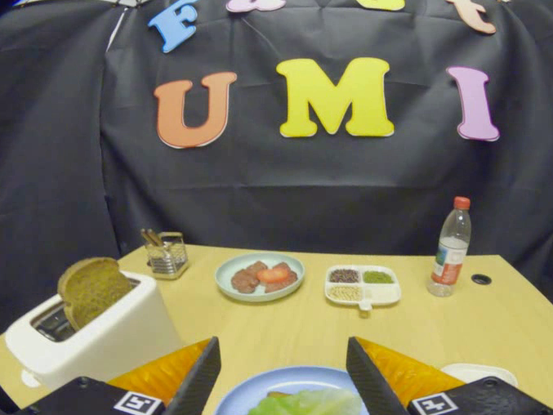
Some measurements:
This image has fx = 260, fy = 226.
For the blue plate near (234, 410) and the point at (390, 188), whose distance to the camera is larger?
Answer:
The point at (390, 188)
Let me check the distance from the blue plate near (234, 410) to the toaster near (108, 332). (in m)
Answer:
0.173 metres
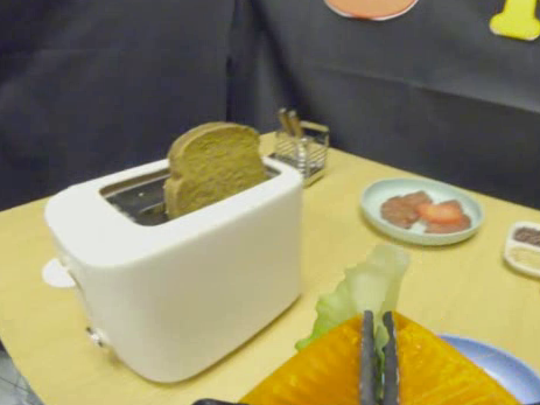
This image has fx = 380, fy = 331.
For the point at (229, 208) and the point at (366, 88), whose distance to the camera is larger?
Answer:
The point at (366, 88)
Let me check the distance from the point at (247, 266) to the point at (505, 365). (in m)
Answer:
0.239 metres
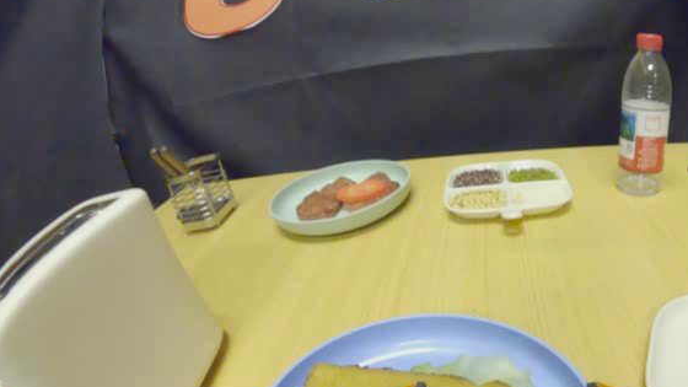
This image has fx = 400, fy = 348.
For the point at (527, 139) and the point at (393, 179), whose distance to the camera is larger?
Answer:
The point at (527, 139)
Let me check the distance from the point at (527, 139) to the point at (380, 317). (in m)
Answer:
0.584 metres
